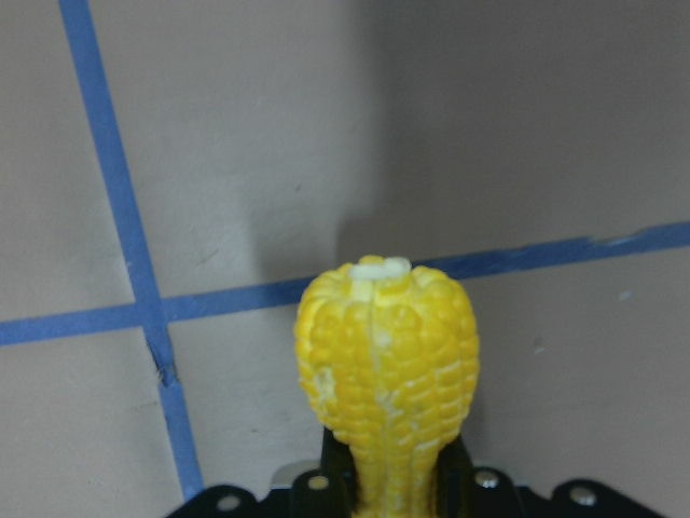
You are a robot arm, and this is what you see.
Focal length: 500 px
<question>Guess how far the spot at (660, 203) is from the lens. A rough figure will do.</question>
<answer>Estimated at 190 mm.</answer>
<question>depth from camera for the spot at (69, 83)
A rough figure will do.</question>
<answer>Somewhere near 174 mm.</answer>
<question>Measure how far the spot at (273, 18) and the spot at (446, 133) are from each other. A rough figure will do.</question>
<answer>Best guess: 73 mm.</answer>
